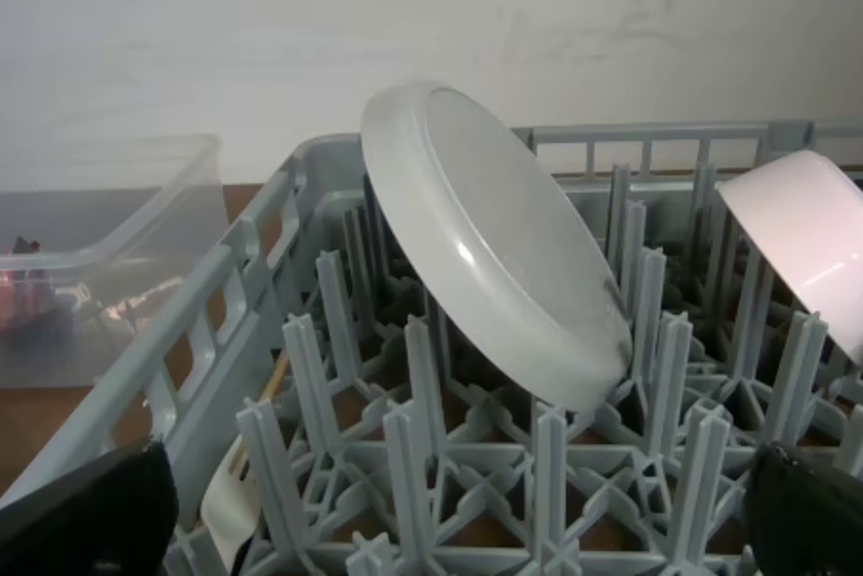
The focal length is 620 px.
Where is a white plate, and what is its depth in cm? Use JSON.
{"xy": [496, 237], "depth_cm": 24.8}
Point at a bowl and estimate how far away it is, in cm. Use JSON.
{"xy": [820, 246], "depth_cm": 27.9}
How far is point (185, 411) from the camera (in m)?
0.267
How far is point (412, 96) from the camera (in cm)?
28.2
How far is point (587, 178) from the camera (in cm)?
44.5
